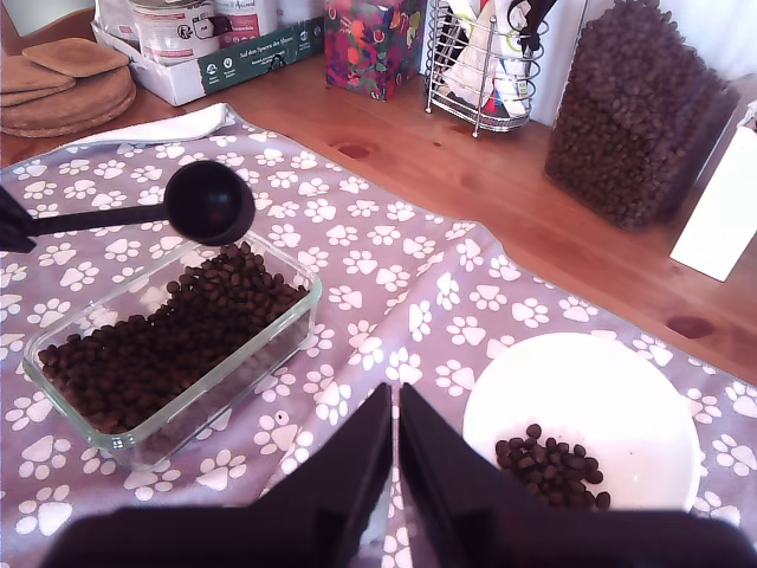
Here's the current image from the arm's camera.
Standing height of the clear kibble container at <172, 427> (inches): 2.4
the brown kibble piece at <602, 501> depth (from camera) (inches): 12.5
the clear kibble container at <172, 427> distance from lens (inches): 13.5
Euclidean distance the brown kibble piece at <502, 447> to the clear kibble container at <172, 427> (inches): 8.3
